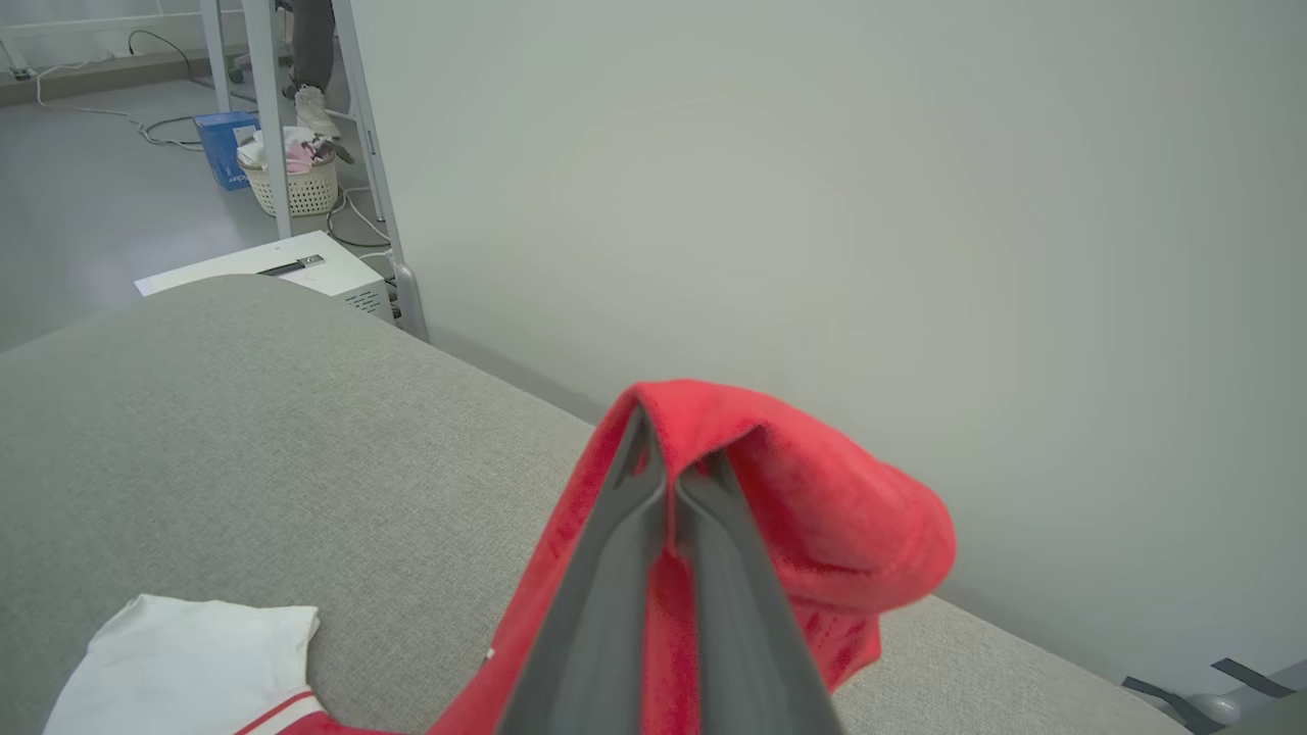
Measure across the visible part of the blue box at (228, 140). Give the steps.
Real size ≈ 22.0 cm
Edges: (225, 112), (234, 189)
Size in pixels = √((234 - 225)² + (189 - 112)²) = 78 px
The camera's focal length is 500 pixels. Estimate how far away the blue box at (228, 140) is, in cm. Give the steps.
Depth = focal length × real size / size in pixels = 500 × 22.0 / 78 = 141.0 cm
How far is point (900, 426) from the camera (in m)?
0.495
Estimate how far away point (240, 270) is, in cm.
91.0
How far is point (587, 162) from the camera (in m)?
0.529
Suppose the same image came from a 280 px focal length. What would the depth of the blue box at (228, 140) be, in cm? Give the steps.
Depth = focal length × real size / size in pixels = 280 × 22.0 / 78 = 79.0 cm
